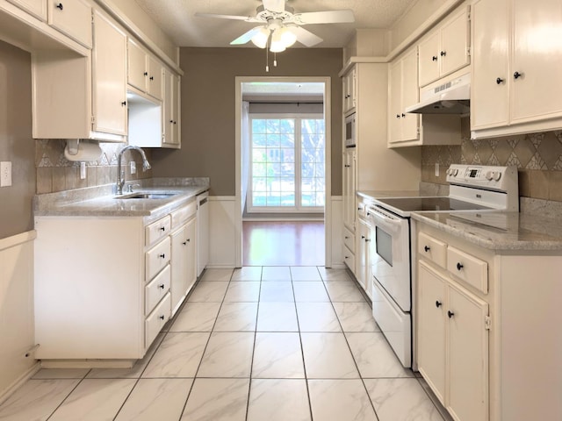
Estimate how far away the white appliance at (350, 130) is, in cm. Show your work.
Edge pixels: (350, 114), (350, 147)
Real size ~ 33.8 cm
Size in pixels = 147 - 114 = 33 px
Focal length ~ 410 px
Distance = focal length * real size / size in pixels = 410 * 33.8 / 33 = 419.9 cm
